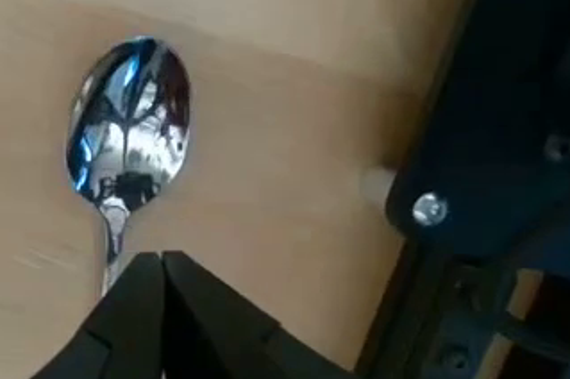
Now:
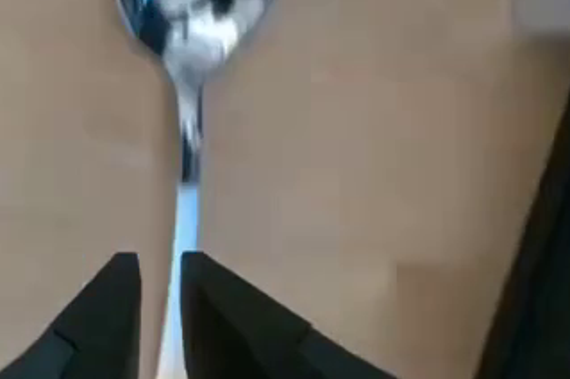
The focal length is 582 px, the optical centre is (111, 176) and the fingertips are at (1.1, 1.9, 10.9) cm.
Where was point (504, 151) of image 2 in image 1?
[349, 279]
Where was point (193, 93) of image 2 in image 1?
[120, 223]
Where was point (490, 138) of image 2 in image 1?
[338, 270]
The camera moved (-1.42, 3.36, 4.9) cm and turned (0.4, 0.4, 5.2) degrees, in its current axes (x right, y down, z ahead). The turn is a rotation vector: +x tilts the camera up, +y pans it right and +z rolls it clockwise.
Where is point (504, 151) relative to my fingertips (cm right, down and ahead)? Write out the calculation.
Same point in image 1: (349, 279)
Lens distortion: small
With the camera's turn undone = (349, 279) rotated by (-0.4, -0.4, -5.2) degrees = (353, 261)
Parallax in x = 353 - 504 = -151 px
Pixels from centre = 353 - 111 = 242 px
Depth = (focal length · move right - pixels from centre · move ahead) / parallax = (582 · (-1.42) - 242 · 4.9) / (-151) = (-826.44 - 1185.8) / (-151) = -2012.24 / (-151) = 13.3 cm
Right of the camera ≈ 9.1 cm
Down from the camera ≈ -0.6 cm
Offset = (right, down, depth) - fingertips = (9.1, -0.6, 13.3) - (1.1, 1.9, 10.9) = (8.0, -2.5, 2.4) cm
Between the fingers? no
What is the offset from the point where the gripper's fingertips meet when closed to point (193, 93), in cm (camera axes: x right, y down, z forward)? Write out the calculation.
Same point in image 1: (120, 223)
Lens distortion: small
With the camera's turn undone = (120, 223) rotated by (-0.4, -0.4, -5.2) degrees = (120, 226)
Parallax in y = 226 - 93 = 133 px
Pixels from centre = 226 - 176 = 50 px
Depth = (focal length · move down - pixels from centre · move ahead) / parallax = (582 · 3.36 - 50 · 4.9) / 133 = (1955.52 - 245) / 133 = 1710.52 / 133 = 12.9 cm
Right of the camera = (x - centre x) · depth / focal length = (193 - 111) · 12.9 / 582 = 1.8 cm
Down from the camera = (y - centre y) · depth / focal length = (93 - 176) · 12.9 / 582 = -1.8 cm
Offset = (right, down, depth) - fingertips = (1.8, -1.8, 12.9) - (1.1, 1.9, 10.9) = (0.7, -3.7, 2.0) cm
Between the fingers? no
